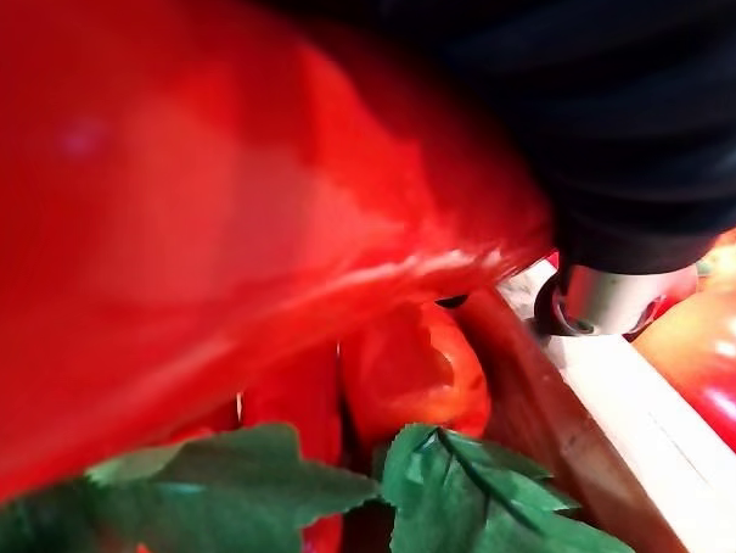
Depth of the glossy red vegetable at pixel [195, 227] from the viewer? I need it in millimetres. From the lens, the glossy red vegetable at pixel [195, 227] is about 51 mm away.
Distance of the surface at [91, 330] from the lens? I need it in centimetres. The surface at [91, 330] sits 4.6 cm from the camera.
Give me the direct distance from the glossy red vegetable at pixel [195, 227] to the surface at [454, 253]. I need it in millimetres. The surface at [454, 253] lies at a distance from the glossy red vegetable at pixel [195, 227] of about 46 mm.
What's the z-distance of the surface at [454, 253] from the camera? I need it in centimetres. Measured from the camera, the surface at [454, 253] is 7.2 cm away.
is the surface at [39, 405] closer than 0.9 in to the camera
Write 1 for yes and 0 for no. 0
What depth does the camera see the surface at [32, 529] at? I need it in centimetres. Measured from the camera, the surface at [32, 529] is 6.3 cm away.
